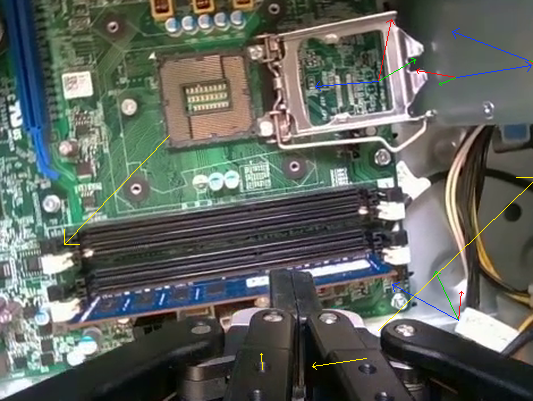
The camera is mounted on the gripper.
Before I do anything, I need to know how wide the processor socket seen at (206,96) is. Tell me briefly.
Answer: Probably around 40 mm.
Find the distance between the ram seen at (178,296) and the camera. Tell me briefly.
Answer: Close to 189 mm.
